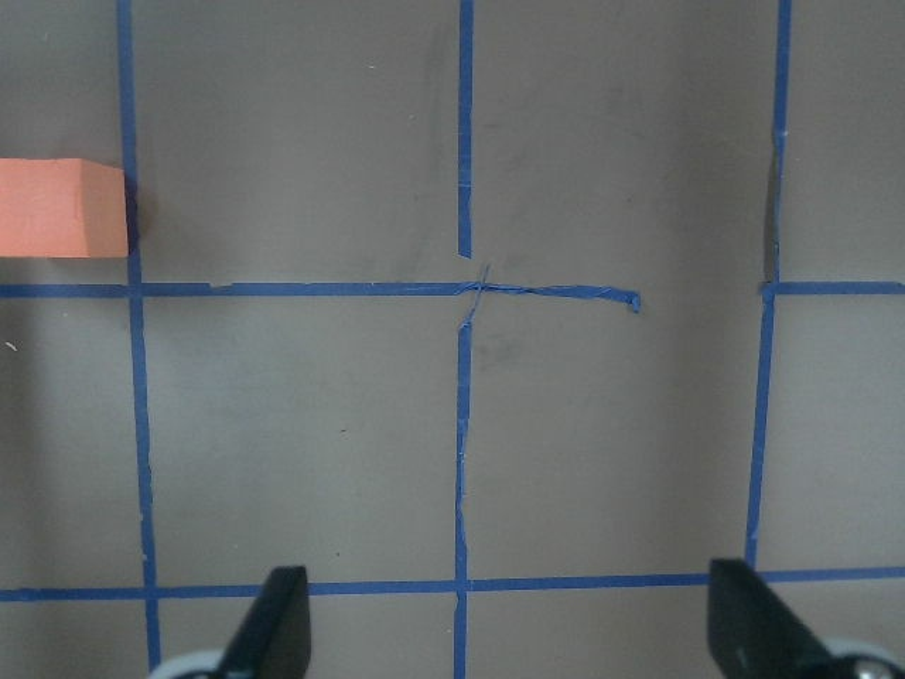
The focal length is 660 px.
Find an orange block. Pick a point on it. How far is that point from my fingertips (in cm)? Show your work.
Where the fingertips would meet: pixel (504, 578), depth: about 16.0 cm
Orange block: pixel (61, 205), depth: about 41.7 cm
Ahead = object depth - fingertip depth = 41.7 - 16.0 = 25.7 cm
Right of the fingertips: about -26.3 cm
Down from the fingertips: about -14.5 cm
Total distance = sqrt(ahead^2 + right^2 + down^2) = sqrt(25.7^2 + (-26.3)^2 + (-14.5)^2) = 39.5 cm
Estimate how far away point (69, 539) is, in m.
0.503
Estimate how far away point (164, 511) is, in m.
0.505
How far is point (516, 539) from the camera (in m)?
0.523
